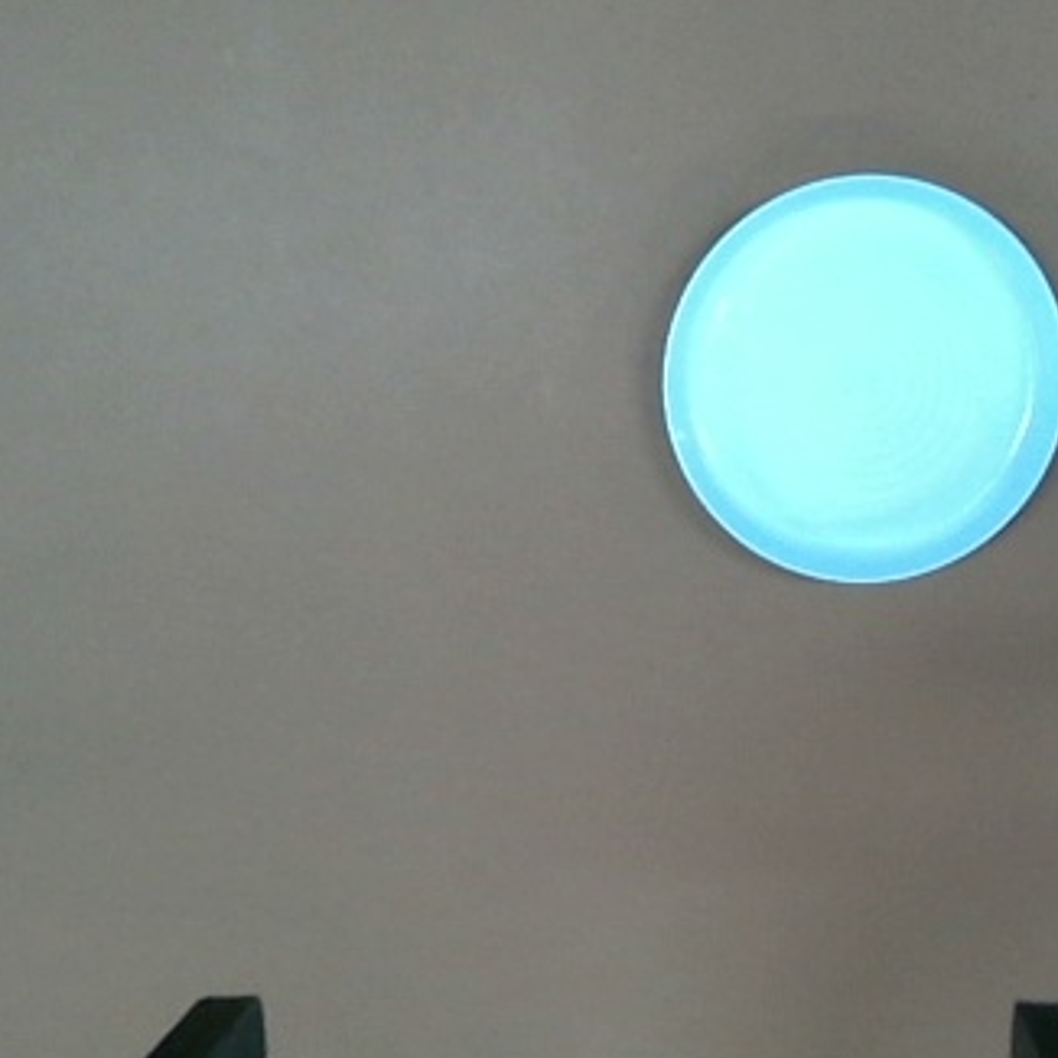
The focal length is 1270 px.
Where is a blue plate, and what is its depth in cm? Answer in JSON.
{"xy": [870, 340], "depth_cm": 58.5}
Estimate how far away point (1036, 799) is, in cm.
63.7
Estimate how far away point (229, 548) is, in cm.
62.8
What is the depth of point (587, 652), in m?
0.631
